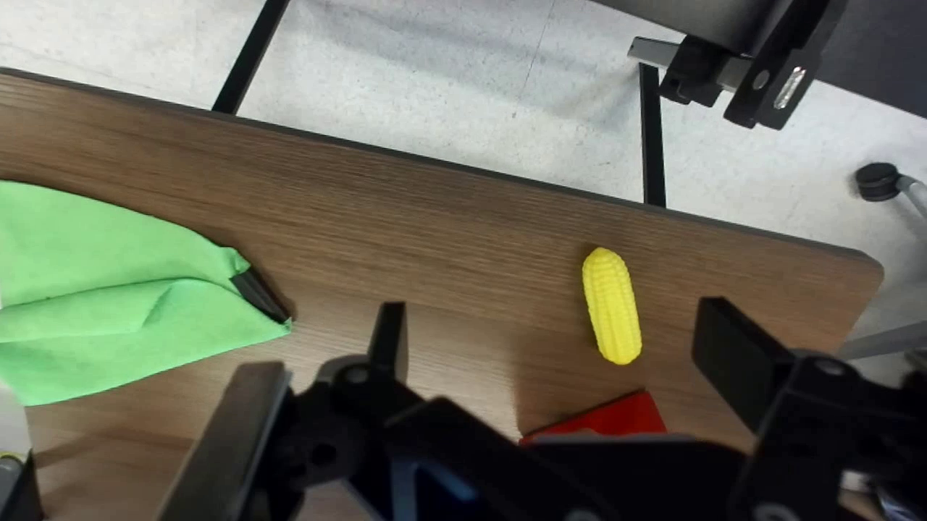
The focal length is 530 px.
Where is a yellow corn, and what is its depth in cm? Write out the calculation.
Position in the image: (606, 277)
Endpoints: (589, 310), (634, 301)
Apparent span = sqrt((634 - 589)^2 + (310 - 301)^2) = 46 px
True span: about 3.2 cm
Depth = focal length * true span / apparent span = 530 * 3.2 / 46 = 36.9 cm
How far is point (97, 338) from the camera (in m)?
0.421
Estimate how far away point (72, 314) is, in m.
0.403
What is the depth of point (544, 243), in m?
0.381
